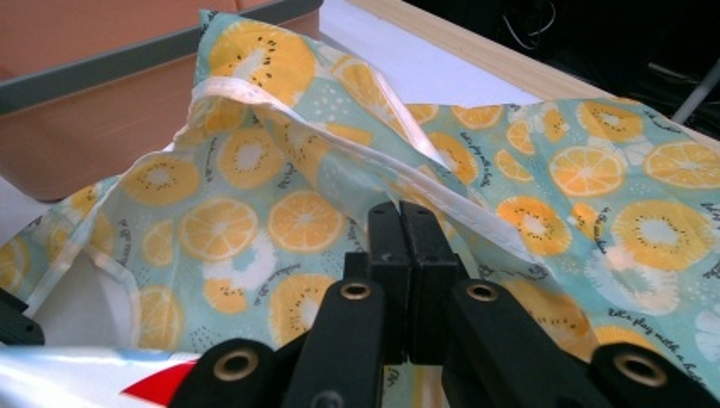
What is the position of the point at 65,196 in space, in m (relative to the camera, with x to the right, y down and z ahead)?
(-0.204, -0.005, 0.254)

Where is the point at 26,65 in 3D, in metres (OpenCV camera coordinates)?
(-0.317, -0.132, 0.350)

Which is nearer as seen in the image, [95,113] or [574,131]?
[95,113]

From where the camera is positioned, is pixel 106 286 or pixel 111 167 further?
pixel 111 167

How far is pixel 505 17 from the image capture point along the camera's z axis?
1.344 meters

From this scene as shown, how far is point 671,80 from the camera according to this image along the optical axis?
141.6cm

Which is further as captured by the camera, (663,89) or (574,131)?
(663,89)

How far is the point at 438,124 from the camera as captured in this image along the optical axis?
29.8cm

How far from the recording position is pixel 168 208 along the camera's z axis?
23.0cm

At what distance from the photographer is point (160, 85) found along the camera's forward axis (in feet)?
0.796

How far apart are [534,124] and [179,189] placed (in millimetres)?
267

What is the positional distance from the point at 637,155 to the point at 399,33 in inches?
10.31

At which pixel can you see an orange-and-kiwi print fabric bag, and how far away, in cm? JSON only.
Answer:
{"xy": [595, 170], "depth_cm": 26.7}

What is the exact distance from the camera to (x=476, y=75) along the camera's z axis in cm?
35.3

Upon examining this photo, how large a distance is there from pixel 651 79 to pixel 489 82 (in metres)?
1.577

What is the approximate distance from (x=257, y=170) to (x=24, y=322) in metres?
0.137

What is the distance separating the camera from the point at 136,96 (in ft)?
0.778

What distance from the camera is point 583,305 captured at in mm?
204
